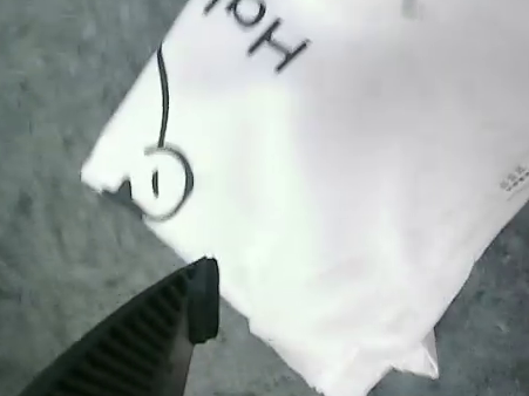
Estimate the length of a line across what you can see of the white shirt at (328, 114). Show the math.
Actual span ≈ 16.0 cm
Edge pixels: (178, 16), (502, 228)
Span in pixels = √((502 - 178)² + (228 - 16)²) = 387 px
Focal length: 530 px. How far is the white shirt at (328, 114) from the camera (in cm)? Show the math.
Distance = focal length · actual span / span in pixels = 530 · 16.0 / 387 = 21.9 cm
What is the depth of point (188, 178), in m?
0.23
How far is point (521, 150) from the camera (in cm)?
20.1
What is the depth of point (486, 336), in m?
0.21
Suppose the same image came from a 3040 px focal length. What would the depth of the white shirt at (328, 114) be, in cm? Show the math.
Distance = focal length · actual span / span in pixels = 3040 · 16.0 / 387 = 125.7 cm
